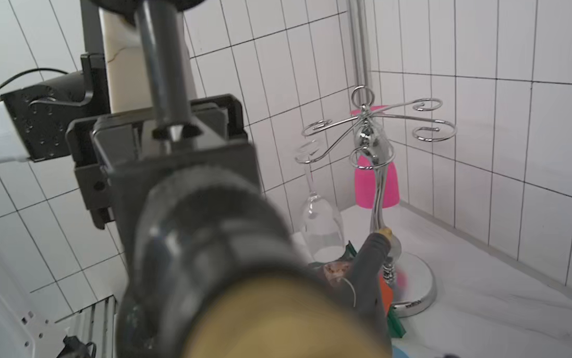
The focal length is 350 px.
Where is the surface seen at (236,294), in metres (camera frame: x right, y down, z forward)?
(-0.006, 0.013, 0.042)

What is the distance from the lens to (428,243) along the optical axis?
0.750 m

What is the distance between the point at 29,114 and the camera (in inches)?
11.93

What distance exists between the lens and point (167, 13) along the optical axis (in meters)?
0.091

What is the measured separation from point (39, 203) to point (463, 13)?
2.858ft

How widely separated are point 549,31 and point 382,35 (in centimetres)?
36.3

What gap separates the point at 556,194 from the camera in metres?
0.594

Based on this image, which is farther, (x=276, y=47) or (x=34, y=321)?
(x=276, y=47)

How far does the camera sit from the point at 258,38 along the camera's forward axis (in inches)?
30.85

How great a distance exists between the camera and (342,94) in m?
0.924

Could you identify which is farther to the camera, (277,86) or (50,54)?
(277,86)

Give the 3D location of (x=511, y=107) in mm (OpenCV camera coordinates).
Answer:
(373, -112, 611)

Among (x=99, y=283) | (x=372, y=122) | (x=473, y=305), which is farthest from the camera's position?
(x=99, y=283)

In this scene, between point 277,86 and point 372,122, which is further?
point 277,86

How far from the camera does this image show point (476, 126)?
2.252 feet

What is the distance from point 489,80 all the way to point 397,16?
245 mm

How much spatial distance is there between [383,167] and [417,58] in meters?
0.312

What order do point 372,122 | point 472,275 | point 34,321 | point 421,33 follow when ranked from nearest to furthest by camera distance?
point 34,321, point 372,122, point 472,275, point 421,33

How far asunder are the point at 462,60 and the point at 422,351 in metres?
0.476

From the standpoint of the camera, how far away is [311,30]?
2.738 feet

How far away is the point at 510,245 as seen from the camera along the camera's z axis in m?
0.705

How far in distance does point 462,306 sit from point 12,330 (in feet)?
2.133

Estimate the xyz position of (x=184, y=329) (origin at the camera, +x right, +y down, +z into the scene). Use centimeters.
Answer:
(-1.3, 1.7, 4.3)
